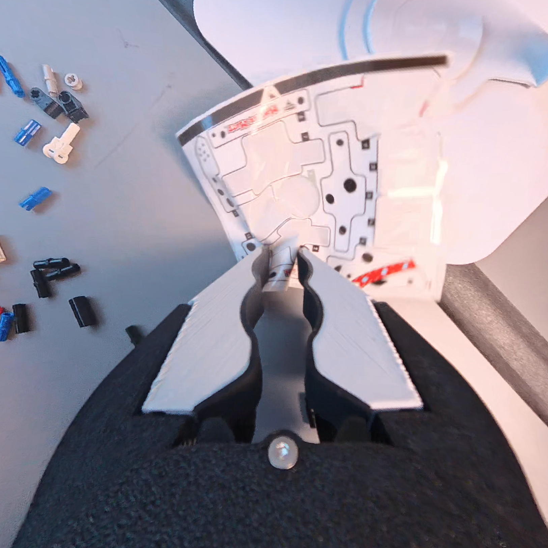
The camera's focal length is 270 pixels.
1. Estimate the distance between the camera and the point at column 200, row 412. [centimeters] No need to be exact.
approx. 6 centimetres
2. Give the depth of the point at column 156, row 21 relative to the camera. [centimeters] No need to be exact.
approx. 16 centimetres
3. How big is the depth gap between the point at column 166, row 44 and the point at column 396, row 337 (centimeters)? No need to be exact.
approx. 8 centimetres
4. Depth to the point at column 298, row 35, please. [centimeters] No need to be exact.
approx. 16 centimetres
